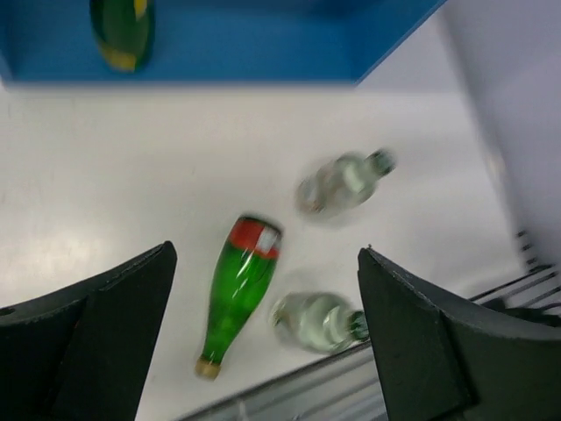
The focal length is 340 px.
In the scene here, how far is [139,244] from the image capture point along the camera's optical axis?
1.329 feet

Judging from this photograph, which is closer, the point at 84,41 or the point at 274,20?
the point at 84,41

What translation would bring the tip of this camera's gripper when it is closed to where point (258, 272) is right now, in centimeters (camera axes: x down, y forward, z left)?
(5.0, 24.2, 1.8)

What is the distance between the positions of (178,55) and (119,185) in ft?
0.654

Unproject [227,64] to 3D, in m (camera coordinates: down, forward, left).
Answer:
(-0.215, 0.497, 0.075)

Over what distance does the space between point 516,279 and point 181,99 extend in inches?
26.94

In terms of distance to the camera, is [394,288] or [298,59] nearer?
[394,288]

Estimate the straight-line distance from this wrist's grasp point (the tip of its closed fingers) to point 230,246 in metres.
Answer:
0.255

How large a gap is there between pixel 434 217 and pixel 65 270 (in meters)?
0.562

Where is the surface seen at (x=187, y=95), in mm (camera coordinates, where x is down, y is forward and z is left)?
(-162, 471, 127)

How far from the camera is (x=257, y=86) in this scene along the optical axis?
51.9cm

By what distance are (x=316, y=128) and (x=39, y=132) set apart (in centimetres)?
37.3

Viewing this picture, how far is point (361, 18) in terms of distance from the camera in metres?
0.556

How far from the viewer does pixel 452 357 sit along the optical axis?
2.71 inches

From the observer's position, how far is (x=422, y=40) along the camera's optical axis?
27.79 inches

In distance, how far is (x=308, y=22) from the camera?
57.7 centimetres

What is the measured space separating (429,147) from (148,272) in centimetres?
63.0

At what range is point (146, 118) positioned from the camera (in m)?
0.442

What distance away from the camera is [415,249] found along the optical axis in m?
0.572

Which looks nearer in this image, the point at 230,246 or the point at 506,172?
the point at 230,246

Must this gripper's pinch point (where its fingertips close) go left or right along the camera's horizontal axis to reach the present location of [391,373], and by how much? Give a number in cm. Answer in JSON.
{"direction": "right", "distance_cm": 4.1}

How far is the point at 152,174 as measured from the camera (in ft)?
1.407

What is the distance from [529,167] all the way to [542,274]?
0.220 metres

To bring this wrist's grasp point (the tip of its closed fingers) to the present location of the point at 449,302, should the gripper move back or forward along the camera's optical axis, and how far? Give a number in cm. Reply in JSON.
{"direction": "back", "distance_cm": 6.2}

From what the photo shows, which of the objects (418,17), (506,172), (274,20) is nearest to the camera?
(418,17)

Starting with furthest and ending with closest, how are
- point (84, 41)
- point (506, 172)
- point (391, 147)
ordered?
point (506, 172) → point (391, 147) → point (84, 41)

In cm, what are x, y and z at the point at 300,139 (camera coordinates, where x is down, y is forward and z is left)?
(-11.3, 52.9, -3.2)
